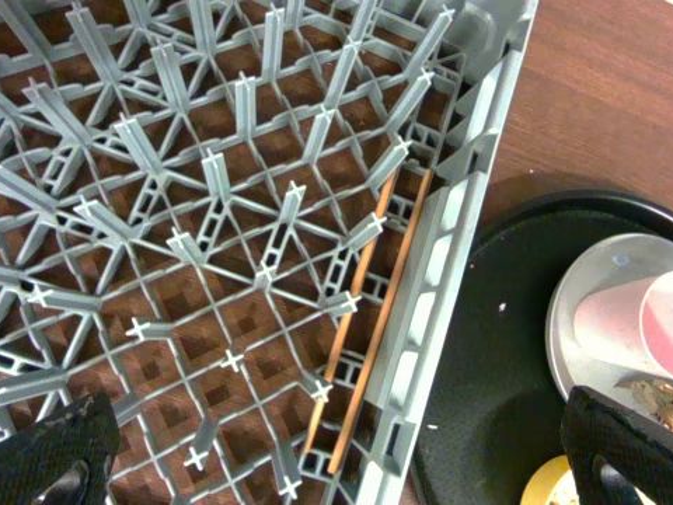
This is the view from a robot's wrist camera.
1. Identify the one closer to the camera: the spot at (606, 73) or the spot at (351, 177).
the spot at (351, 177)
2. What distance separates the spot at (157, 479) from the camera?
roughly 12.5 inches
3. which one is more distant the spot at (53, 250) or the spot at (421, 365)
the spot at (53, 250)
